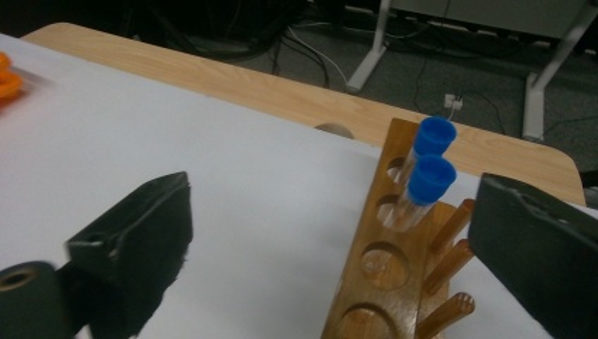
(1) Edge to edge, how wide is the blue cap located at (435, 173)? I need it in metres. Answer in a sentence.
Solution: The span of the blue cap located at (435, 173) from edge to edge is 0.014 m.
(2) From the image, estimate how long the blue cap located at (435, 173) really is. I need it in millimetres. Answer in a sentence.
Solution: The length of the blue cap located at (435, 173) is about 21 mm.
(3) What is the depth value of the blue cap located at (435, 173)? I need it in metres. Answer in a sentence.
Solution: The depth of the blue cap located at (435, 173) is 0.125 m.
